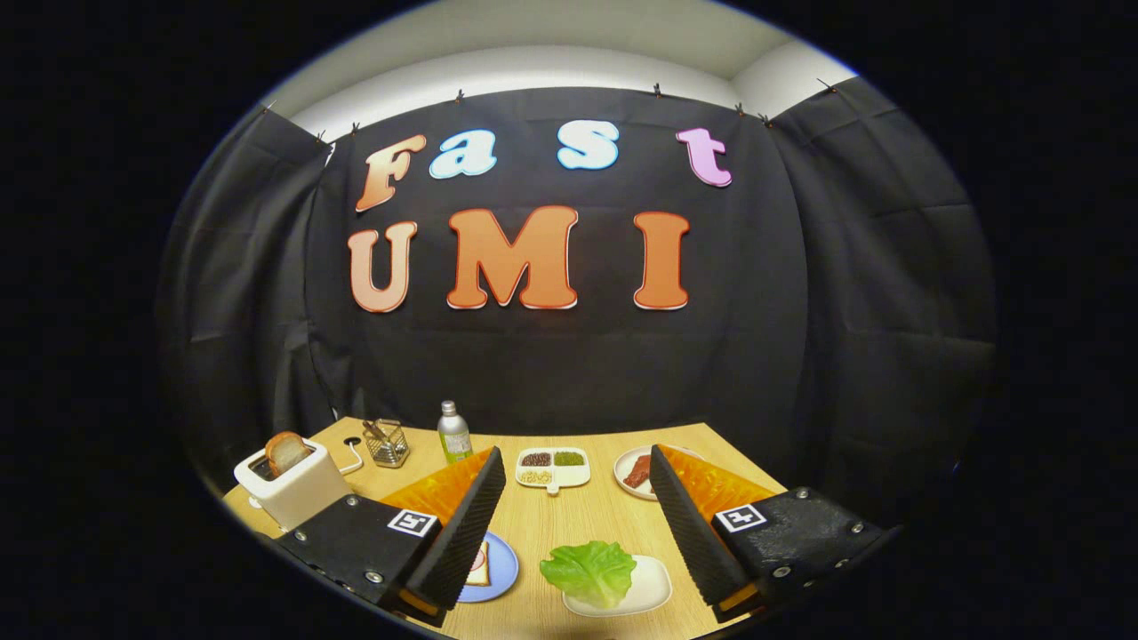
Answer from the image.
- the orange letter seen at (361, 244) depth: 28 inches.
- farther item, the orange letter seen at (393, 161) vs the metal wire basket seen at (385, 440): The orange letter.
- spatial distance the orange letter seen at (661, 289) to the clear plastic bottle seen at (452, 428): 25 inches.
